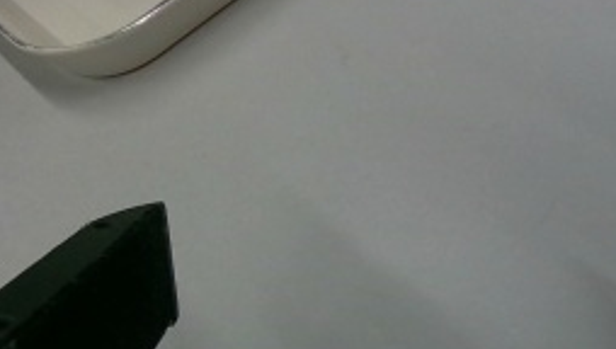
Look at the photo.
(1) Depth to pixel (221, 161), please. Give it in cm.
Solution: 15.1 cm
(2) Estimate how far from the lens pixel (495, 296) is. Give it in cm.
Solution: 11.1 cm
(3) How far from pixel (221, 161) is pixel (129, 170) in cm?
Solution: 2.7 cm
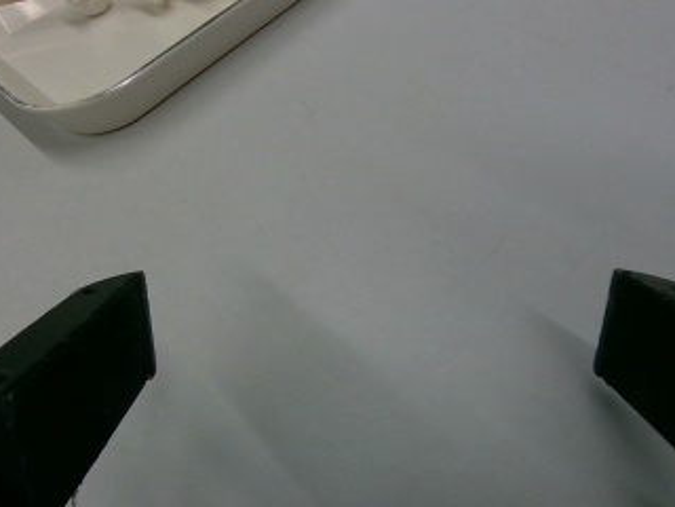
(4) Depth to pixel (606, 184), please. Give it in cm.
Solution: 12.7 cm
(5) Estimate how far from the lens pixel (79, 89) is. Give it in cm.
Solution: 17.9 cm
(6) How far from pixel (114, 377) is pixel (351, 91) in cm?
Solution: 12.3 cm
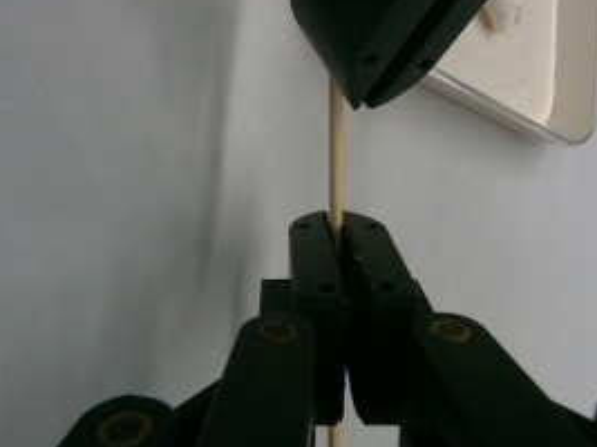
(7) Depth to pixel (92, 229), please. Give it in cm.
Solution: 9.9 cm
(8) Estimate how far from the lens pixel (110, 32) is. Give it in cm.
Solution: 10.3 cm
(9) How far from pixel (519, 141) is pixel (403, 414) in cm?
Solution: 17.0 cm
